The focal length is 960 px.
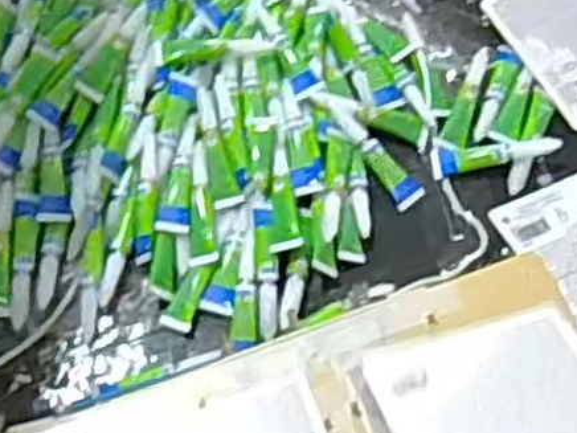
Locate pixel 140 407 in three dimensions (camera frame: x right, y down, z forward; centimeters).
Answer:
(-7.9, 10.0, 53.2)

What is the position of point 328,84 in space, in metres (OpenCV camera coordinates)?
(0.028, -0.091, 0.654)

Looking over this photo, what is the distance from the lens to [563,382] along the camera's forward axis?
0.513 meters

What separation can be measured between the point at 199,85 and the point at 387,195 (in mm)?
143

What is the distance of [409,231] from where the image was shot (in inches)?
24.65

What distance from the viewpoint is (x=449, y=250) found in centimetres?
62.0

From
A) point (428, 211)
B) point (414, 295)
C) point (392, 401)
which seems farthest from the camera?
point (428, 211)

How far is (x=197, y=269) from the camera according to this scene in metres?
0.599

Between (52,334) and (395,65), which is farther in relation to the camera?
(395,65)

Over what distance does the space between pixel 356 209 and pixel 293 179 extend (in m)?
0.045

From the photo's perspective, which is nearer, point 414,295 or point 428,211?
point 414,295

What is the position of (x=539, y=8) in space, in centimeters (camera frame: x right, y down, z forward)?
(17.8, -14.7, 67.4)

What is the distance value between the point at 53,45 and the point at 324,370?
28.0 centimetres

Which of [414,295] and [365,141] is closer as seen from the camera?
[414,295]

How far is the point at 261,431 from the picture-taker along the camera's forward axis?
20.86 inches

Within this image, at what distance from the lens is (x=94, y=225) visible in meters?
0.603

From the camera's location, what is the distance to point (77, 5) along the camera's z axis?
0.656 metres

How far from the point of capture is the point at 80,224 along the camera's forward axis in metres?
0.602

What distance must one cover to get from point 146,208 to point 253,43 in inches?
5.38

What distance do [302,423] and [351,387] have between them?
0.110 ft

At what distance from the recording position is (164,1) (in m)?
0.661

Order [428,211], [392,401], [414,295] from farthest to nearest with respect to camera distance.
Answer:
1. [428,211]
2. [414,295]
3. [392,401]

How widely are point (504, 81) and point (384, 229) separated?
0.140m
